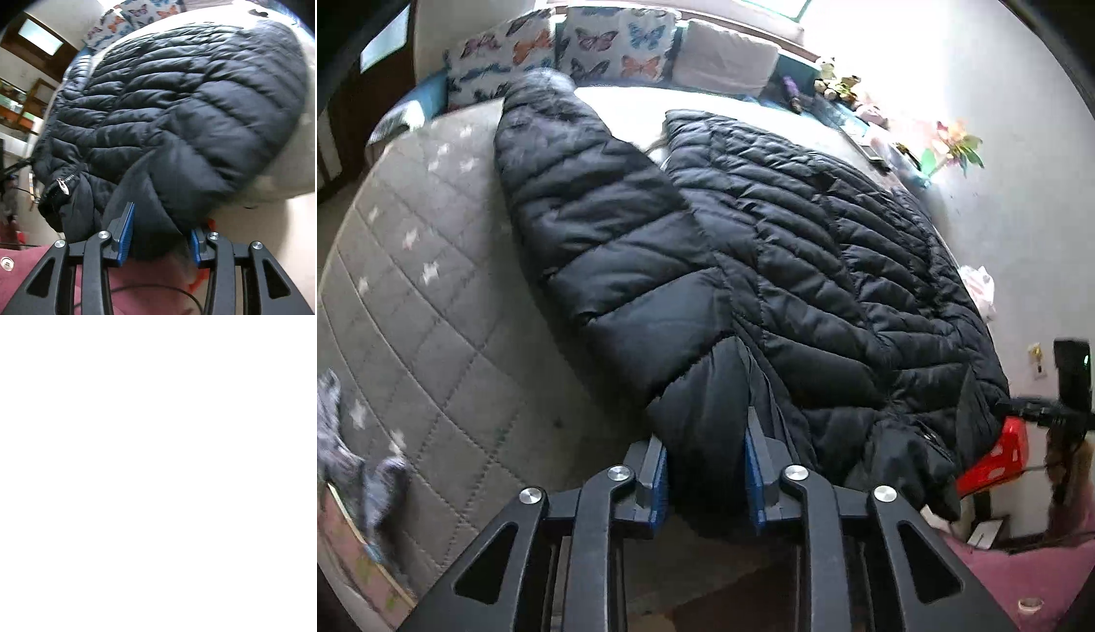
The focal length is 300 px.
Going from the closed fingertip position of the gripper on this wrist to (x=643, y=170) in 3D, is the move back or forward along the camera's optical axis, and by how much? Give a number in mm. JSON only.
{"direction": "forward", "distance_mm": 33}

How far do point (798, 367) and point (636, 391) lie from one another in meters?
0.111

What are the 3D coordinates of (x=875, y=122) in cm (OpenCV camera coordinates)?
(127.5, -159.8, 153.4)

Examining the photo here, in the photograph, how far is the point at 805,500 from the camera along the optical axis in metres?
0.067

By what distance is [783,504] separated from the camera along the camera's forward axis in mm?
71

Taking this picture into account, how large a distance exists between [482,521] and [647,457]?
155 mm

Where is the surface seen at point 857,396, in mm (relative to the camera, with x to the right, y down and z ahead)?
(104, 43, 183)

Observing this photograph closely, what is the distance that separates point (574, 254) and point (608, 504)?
11.6 centimetres

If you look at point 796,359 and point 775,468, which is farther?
point 796,359

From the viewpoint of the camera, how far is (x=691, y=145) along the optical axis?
0.286 metres

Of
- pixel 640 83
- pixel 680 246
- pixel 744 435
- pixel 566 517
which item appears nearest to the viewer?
pixel 566 517

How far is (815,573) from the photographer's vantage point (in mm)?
43

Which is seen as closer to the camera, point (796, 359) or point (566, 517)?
point (566, 517)

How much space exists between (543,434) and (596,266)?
11.5 centimetres

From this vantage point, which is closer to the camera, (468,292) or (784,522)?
(784,522)

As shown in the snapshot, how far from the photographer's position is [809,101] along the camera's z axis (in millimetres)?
1703

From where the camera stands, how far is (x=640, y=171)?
163mm

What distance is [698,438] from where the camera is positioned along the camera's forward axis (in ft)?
0.317

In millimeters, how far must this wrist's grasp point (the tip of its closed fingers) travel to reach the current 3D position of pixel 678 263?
69

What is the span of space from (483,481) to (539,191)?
0.624 feet

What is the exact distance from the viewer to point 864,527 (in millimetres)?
61

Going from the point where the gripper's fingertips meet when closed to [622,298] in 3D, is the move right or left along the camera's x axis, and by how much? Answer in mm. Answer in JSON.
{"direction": "left", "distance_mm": 35}

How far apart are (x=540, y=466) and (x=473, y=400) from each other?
67 mm

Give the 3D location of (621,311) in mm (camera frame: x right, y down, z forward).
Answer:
(-35, -10, 122)

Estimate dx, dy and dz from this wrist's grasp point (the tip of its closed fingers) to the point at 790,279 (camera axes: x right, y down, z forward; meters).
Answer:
(0.065, -0.077, 0.085)

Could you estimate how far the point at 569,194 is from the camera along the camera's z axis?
5.91 inches

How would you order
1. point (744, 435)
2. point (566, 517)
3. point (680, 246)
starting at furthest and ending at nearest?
point (680, 246), point (744, 435), point (566, 517)
